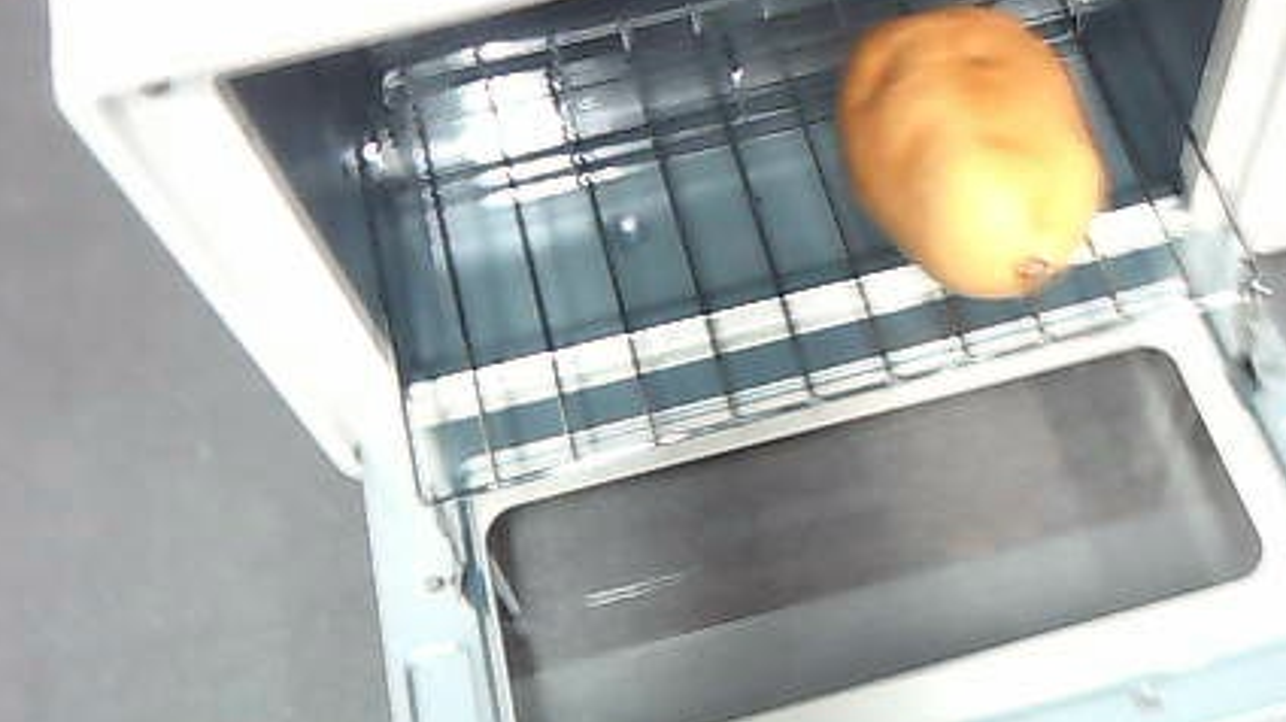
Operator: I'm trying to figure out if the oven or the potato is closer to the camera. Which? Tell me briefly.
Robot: Looks like the potato.
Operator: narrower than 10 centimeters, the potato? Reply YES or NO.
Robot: YES
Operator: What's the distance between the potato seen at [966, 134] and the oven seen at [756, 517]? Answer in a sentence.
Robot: They're about 15.6 centimeters apart.
